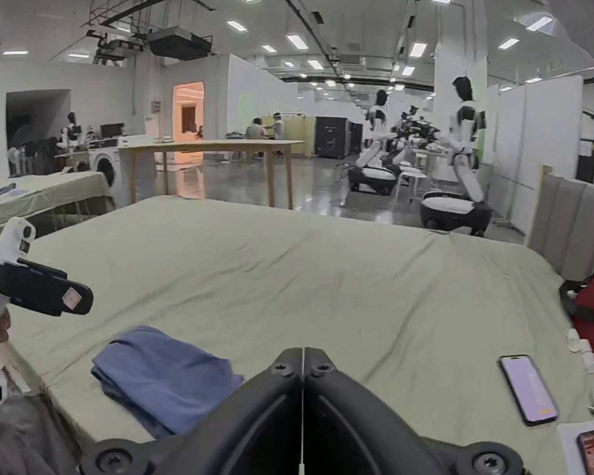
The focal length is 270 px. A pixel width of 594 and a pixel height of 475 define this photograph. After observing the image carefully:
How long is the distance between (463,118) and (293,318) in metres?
2.37

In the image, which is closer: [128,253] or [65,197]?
[128,253]

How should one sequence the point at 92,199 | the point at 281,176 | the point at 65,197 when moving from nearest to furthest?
the point at 65,197 → the point at 92,199 → the point at 281,176

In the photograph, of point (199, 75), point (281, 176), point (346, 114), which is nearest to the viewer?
point (281, 176)

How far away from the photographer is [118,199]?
2.58m

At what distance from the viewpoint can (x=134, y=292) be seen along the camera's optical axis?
1.878 ft

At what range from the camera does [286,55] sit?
7.54m

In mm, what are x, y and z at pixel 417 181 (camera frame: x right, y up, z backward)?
(1464, 685, -3080)

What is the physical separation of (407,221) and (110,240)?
2.67 m

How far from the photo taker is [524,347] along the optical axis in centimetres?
41.0

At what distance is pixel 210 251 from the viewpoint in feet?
2.69

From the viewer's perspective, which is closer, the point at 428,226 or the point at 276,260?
the point at 276,260

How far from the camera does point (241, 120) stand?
7.29m

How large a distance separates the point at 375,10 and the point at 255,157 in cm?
580.1

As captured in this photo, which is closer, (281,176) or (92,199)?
(92,199)

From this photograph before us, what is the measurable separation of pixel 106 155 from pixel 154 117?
5.79m

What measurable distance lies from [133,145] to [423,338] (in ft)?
9.83

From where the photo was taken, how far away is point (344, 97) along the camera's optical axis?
765.9 centimetres

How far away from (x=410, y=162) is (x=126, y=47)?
7.78m

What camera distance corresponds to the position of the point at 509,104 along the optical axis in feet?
8.43

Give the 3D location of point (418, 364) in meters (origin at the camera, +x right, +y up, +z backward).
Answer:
(0.211, -0.223, -0.415)

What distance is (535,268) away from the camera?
728 mm

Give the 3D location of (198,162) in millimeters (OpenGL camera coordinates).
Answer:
(-2804, 2130, -7256)
